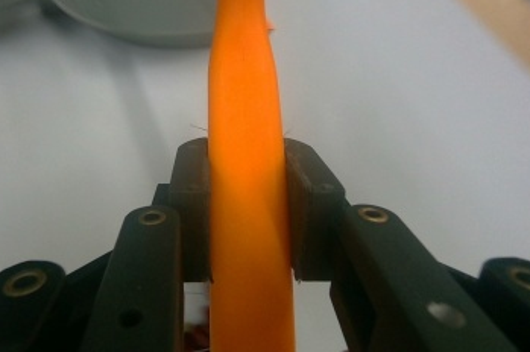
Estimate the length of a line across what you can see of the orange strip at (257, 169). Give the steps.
Physical size ≈ 1.8 cm
Endpoints: (211, 170), (283, 169)
Size in the image = √((283 - 211)² + (170 - 169)²) = 72 px
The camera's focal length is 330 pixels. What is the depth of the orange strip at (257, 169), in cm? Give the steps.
Depth = focal length · physical size / size in the image = 330 · 1.8 / 72 = 8.2 cm
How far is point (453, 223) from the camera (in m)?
0.22
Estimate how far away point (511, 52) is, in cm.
31.4
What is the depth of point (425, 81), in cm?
26.7
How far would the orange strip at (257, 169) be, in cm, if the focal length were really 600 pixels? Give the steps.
Depth = focal length · physical size / size in the image = 600 · 1.8 / 72 = 15.0 cm
